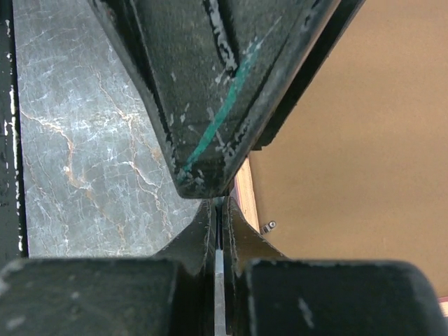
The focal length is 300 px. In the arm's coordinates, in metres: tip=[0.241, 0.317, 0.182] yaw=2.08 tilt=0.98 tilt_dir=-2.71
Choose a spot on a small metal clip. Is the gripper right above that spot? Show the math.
Small metal clip: pixel (269, 227)
Going straight down, the gripper lands at: (204, 198)
Error right in the picture ~ 0.069 m
Error up in the picture ~ -0.029 m
Picture right, in the arm's axes = (cos(yaw), sin(yaw)) = (cos(2.08), sin(2.08)) = (-0.487, 0.873)
Picture up, in the arm's axes = (-sin(yaw), cos(yaw)) = (-0.873, -0.487)
Move = error right * picture right + error up * picture up = 0.069 * (-0.487, 0.873) + (-0.029) * (-0.873, -0.487) = (-0.008, 0.074) m
Target = tip + move = (0.241, 0.317) + (-0.008, 0.074) = (0.233, 0.391) m
Length of the move = sqrt((-0.008)**2 + 0.074**2) = 0.074 m
Lined up (within 0.02 m)? 0.074 >= 0.02, so no
